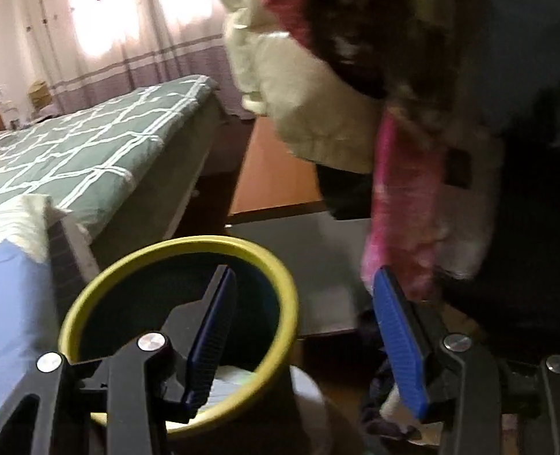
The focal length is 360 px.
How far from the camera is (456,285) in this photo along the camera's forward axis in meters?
0.229

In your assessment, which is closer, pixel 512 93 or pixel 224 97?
pixel 512 93

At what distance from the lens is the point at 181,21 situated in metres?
2.526

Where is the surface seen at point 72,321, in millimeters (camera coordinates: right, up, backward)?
(-209, -99, -304)

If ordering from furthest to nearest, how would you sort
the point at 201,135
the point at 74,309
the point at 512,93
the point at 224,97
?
the point at 224,97
the point at 201,135
the point at 74,309
the point at 512,93

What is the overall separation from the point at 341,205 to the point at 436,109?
285mm

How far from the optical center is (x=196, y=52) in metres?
2.665

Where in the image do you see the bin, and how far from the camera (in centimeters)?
(124, 320), 36.8 centimeters

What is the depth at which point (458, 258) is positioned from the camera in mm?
207

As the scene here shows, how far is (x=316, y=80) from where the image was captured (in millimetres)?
241

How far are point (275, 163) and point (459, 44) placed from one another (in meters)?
0.683

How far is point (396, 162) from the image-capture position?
0.193m

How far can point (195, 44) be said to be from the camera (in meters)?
2.638

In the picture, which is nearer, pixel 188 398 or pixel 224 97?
pixel 188 398

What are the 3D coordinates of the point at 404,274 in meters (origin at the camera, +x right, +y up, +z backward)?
(0.089, -0.035, -0.243)

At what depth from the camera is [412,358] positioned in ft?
0.248

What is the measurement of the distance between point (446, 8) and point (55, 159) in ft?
5.157

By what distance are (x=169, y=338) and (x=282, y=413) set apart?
0.378 metres
